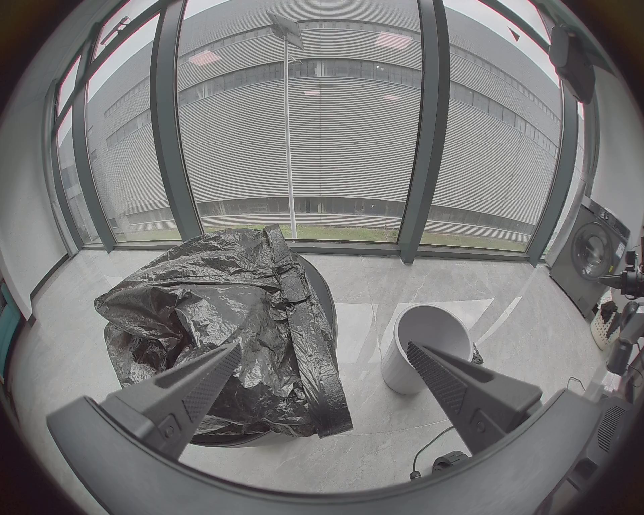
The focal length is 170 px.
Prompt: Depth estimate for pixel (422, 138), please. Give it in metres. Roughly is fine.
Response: 0.71 m

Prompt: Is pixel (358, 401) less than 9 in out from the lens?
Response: no

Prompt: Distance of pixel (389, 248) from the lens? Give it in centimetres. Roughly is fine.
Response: 110 cm

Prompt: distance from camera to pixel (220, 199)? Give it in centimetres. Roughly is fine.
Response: 102 cm

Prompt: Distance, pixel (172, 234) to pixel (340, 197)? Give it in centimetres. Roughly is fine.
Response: 138 cm

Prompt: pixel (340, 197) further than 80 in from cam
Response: no

